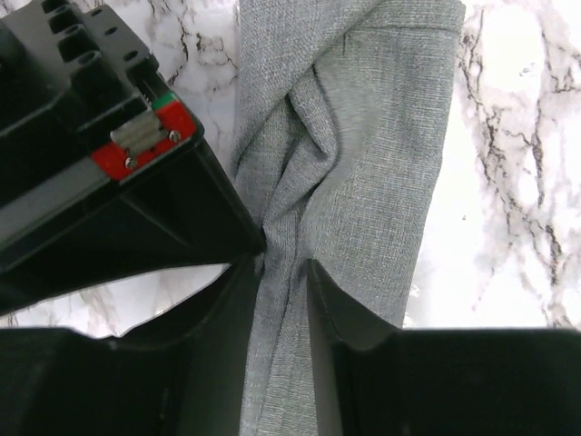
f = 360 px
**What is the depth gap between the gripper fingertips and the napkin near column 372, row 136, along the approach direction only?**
4.6 cm.

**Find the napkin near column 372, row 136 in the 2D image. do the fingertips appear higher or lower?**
Lower.

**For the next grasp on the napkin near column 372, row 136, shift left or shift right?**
Right.

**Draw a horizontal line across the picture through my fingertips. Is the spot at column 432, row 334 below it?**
Yes.

